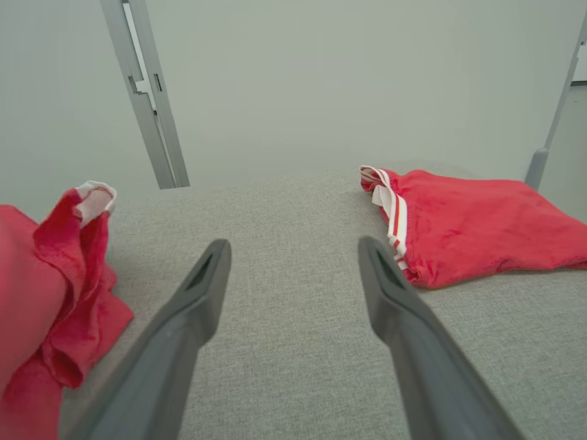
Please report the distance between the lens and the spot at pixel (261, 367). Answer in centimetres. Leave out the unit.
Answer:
21
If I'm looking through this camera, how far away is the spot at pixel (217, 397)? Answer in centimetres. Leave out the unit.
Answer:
20
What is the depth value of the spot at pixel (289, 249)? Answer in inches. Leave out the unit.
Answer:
12
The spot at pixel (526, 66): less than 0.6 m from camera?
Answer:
no
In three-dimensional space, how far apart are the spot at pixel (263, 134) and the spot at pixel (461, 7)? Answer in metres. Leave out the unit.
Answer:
0.50
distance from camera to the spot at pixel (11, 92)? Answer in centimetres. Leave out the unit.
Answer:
63
